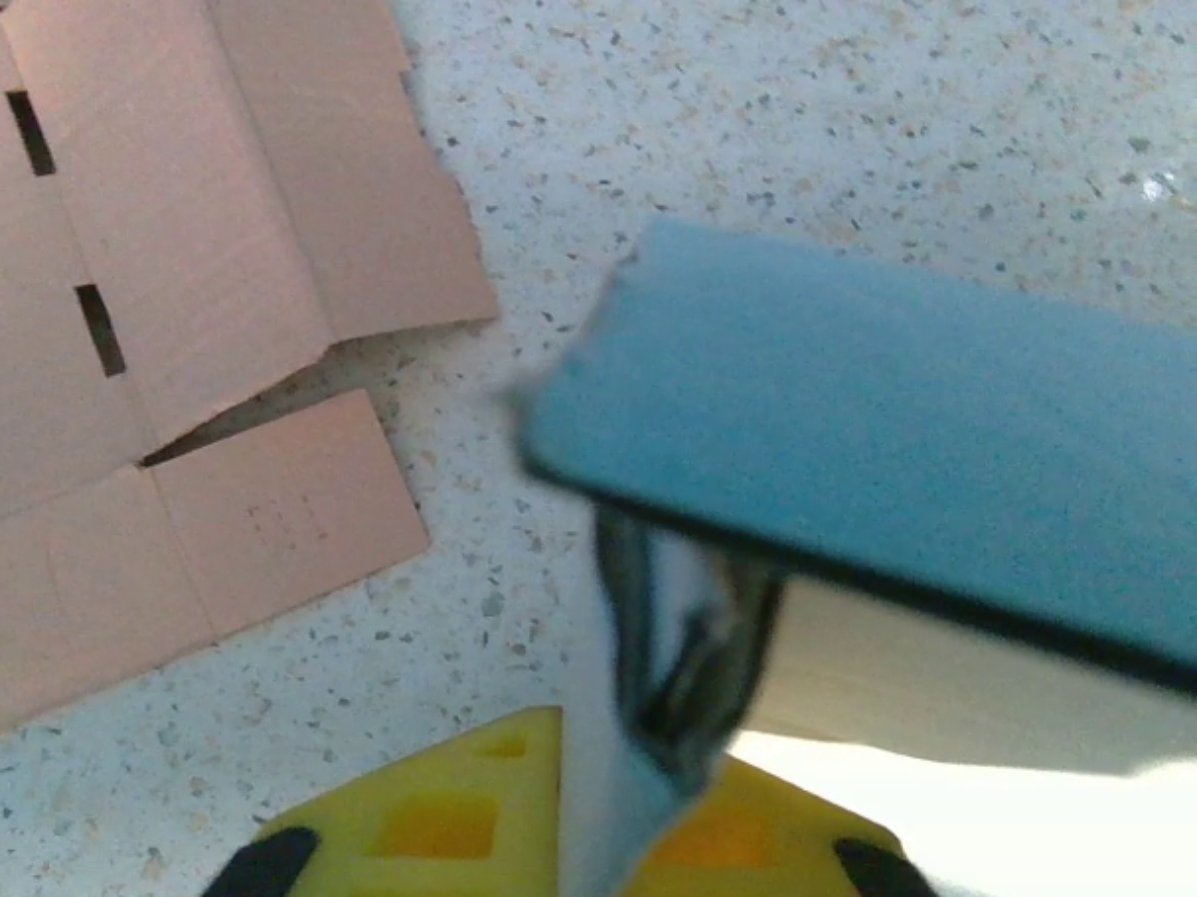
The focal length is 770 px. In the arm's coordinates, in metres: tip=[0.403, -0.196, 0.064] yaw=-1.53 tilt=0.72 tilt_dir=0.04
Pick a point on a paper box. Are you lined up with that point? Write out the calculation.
Paper box: at (194, 192)
Spot straight below the gripper: (577, 724)
Gap right in the picture ≈ -0.072 m
Gap up in the picture ≈ 0.097 m
Picture right, in the arm's axes = (cos(yaw), sin(yaw)) = (cos(-1.53), sin(-1.53)) = (0.041, -0.999)
Picture up, in the arm's axes = (-sin(yaw), cos(yaw)) = (0.999, 0.041)
Move = gap right · picture right + gap up · picture up = -0.072 · (0.041, -0.999) + 0.097 · (0.999, 0.041) = (0.094, 0.076) m
Target = tip + move = (0.403, -0.196) + (0.094, 0.076) = (0.497, -0.120) m
Distance to move = √(0.094² + 0.076²) = 0.121 m
Lined up (within 0.02 m)? 0.121 ≥ 0.02, so no
